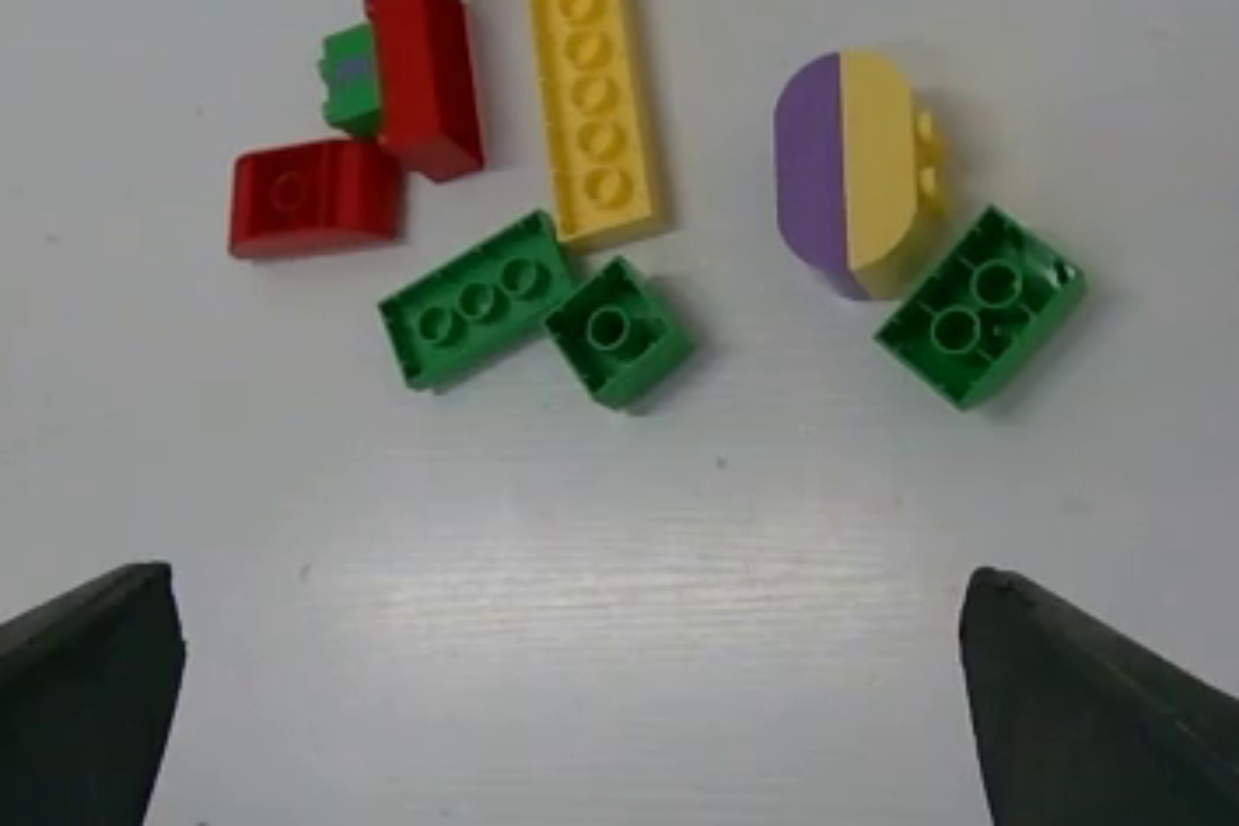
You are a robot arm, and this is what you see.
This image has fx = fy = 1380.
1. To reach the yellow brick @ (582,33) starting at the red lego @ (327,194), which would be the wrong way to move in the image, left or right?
Left
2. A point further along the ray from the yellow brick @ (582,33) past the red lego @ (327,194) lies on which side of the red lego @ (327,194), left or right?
Left
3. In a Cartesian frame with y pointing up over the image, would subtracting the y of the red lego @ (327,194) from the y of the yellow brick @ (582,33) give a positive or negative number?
Positive
